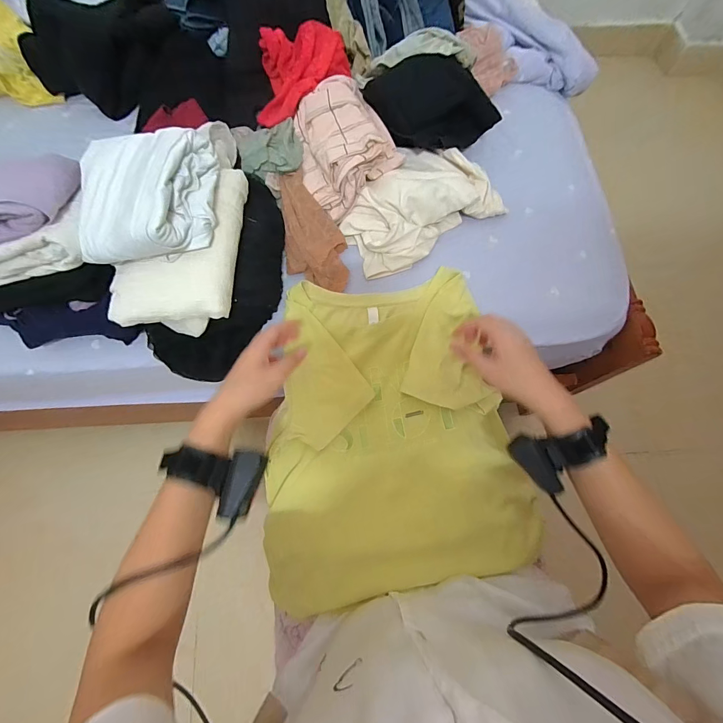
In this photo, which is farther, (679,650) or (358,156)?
(358,156)

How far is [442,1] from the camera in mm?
559

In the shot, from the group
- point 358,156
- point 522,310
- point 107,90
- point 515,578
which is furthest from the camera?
point 107,90

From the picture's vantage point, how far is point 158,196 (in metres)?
0.376

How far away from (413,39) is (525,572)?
2.590 ft

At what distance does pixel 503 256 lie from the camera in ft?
1.908

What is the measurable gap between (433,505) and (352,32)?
74.4 cm

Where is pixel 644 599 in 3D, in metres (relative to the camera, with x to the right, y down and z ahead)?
(0.278, 0.234, 0.347)

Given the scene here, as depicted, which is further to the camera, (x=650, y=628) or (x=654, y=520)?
(x=654, y=520)

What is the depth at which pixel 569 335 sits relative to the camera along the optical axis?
54.9cm

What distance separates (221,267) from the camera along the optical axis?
439 mm

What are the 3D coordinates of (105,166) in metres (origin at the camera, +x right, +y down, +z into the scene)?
(-0.303, -0.231, 0.417)

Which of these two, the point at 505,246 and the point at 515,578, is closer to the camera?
the point at 515,578

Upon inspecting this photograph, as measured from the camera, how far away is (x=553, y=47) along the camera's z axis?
67.1 centimetres

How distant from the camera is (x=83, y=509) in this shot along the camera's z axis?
117.0 cm

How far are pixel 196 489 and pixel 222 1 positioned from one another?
75.1 cm

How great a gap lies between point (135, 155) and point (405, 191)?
1.169 ft

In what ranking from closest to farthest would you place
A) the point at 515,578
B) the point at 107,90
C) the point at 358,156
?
the point at 515,578 → the point at 358,156 → the point at 107,90

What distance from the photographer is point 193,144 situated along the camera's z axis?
0.412 m

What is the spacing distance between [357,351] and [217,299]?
207mm

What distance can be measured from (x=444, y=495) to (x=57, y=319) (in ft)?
1.913

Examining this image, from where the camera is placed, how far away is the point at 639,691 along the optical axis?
207 mm

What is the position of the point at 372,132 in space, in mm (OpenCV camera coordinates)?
(17, -333, 513)
